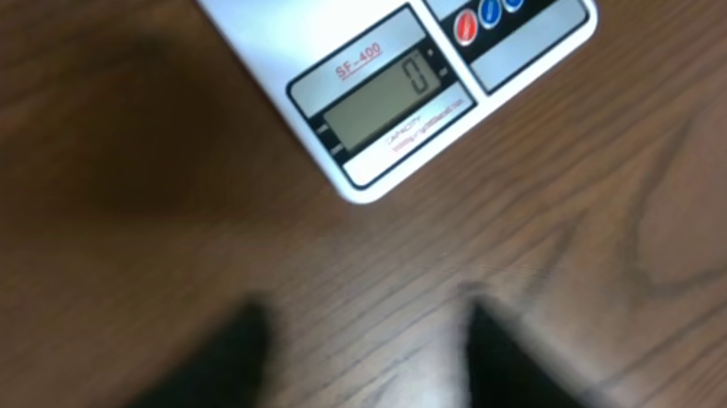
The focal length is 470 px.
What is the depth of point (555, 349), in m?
0.215
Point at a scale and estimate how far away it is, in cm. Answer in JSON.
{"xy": [391, 38], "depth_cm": 20.4}
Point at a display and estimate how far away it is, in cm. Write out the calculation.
Position in the image: (404, 84)
Opposite edges: (335, 133), (430, 66)
Span in the image = √((430 − 335)² + (133 − 66)²) = 116 px
Physical span ≈ 5.1 cm
Distance = focal length × physical span ÷ span in the image = 470 × 5.1 ÷ 116 = 20.7 cm
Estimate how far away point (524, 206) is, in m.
0.222
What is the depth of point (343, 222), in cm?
21.2
